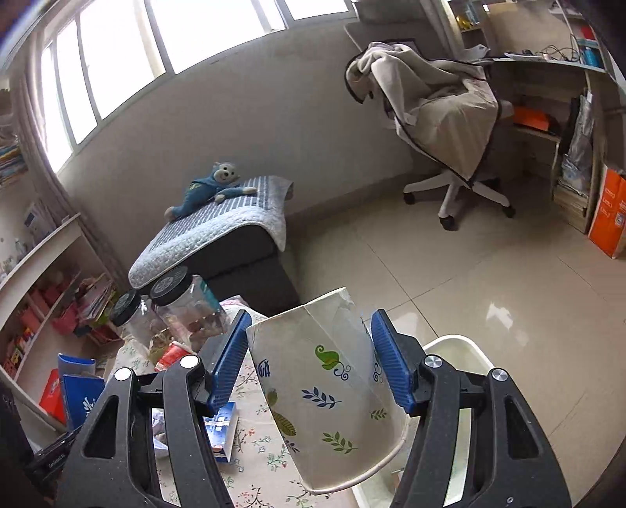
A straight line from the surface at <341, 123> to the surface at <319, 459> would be 1284 mm long.
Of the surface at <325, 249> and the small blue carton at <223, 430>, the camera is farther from the surface at <325, 249>.
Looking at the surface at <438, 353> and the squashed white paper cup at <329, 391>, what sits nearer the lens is the squashed white paper cup at <329, 391>.
